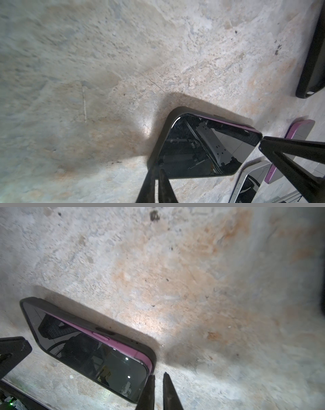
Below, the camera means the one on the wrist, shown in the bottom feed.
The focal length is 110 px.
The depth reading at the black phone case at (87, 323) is 4.3 inches.
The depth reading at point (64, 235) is 3.6 inches.
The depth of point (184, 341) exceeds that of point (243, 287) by 1.0 inches.
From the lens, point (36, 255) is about 4.2 inches away.
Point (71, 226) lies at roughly 3.4 inches from the camera.
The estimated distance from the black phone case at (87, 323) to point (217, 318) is 4.5 inches.
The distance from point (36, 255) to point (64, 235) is 1.7 inches.
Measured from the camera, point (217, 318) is 3.1 inches away.
